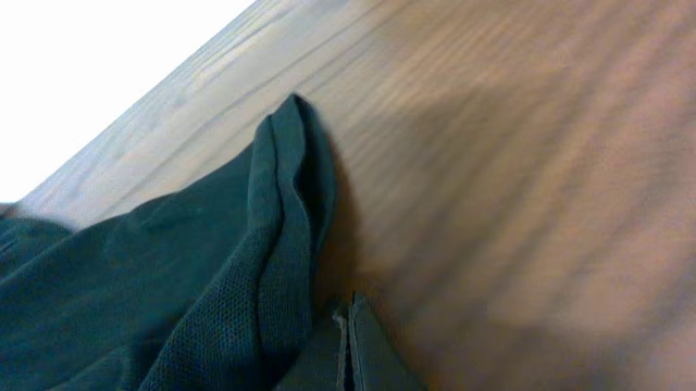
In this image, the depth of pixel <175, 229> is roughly 6.2in.
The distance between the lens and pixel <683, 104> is 3.8in.
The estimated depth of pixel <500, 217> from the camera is 3.9in.
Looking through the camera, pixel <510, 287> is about 3.5in away.
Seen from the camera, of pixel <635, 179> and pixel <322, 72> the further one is pixel <322, 72>.
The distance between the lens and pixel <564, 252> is 3.4in.
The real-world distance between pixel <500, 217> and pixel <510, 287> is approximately 0.8in.
